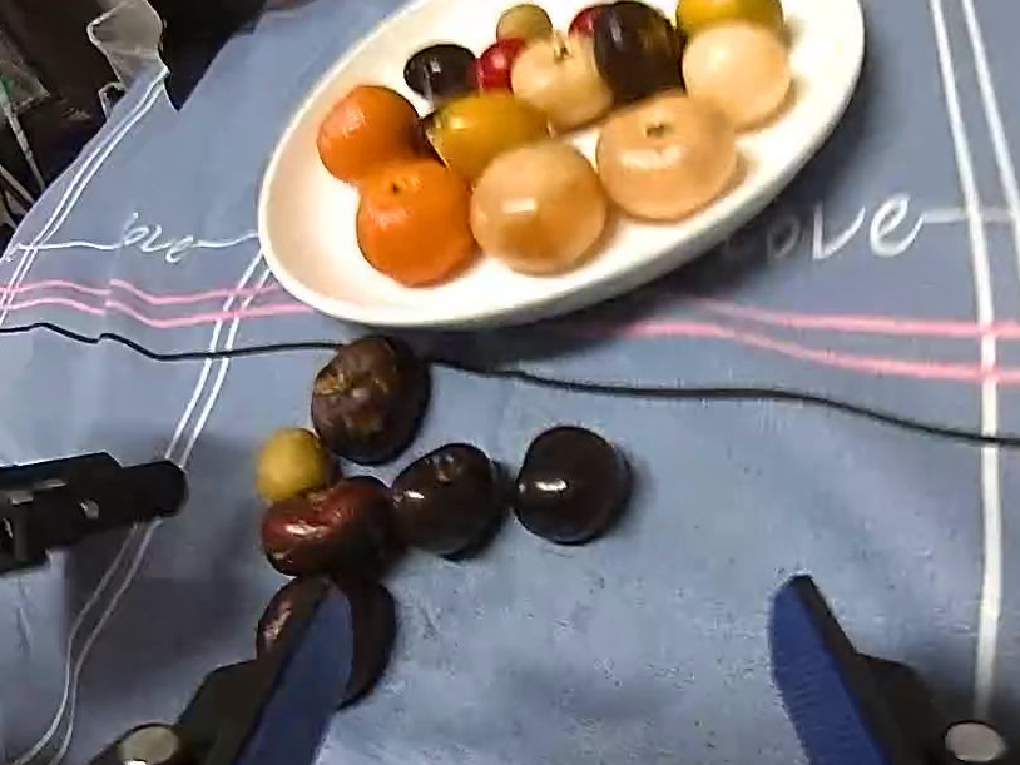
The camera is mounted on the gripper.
Q: Planning a pinch grasp on the pale fruit at column 535, row 207: how wide is it in centimetres?
A: About 4.4 cm, judging by the image.
Q: What's the depth of the pale fruit at column 535, row 207 in this frame in centimetres?
A: Looks like 23.7 cm.
Q: How far into the scene is the dark brown round fruit at column 369, row 398, counting from the camera in centimetres?
A: That's 24.1 cm.
